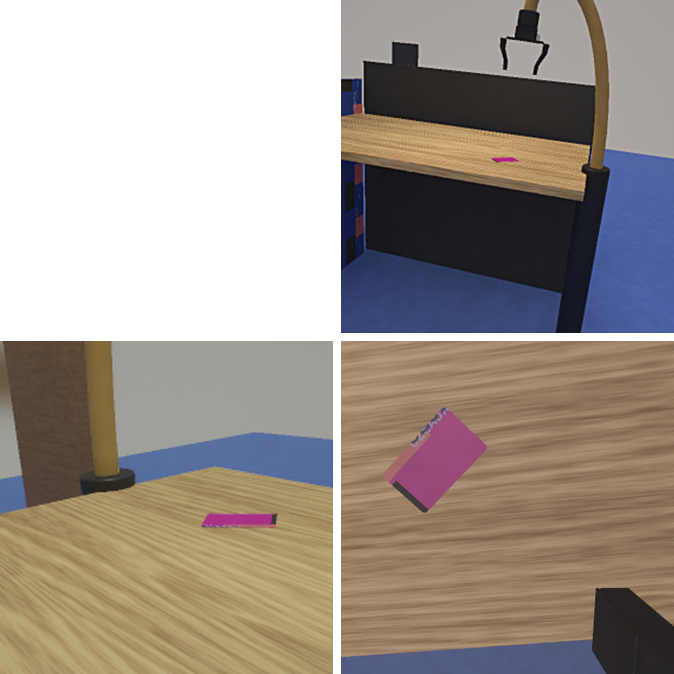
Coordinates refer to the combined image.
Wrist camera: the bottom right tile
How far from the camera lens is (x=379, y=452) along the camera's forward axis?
374mm

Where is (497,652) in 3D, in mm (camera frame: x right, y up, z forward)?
(-34, -451, 1352)

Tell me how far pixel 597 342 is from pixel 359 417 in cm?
21.3

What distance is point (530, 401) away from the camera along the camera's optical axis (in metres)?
0.374

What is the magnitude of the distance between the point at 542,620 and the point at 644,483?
16.2cm

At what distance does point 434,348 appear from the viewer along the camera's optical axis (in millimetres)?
355

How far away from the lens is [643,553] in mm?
421

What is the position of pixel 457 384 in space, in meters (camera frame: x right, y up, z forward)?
(-0.044, 0.107, 0.365)

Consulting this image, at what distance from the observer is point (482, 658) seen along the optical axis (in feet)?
4.443

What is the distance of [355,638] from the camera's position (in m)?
0.424

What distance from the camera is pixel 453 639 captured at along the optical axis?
432mm

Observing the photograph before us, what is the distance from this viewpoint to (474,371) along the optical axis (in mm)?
363

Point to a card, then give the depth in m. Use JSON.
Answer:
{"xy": [434, 460], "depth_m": 0.380}

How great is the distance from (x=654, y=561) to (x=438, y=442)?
230 mm
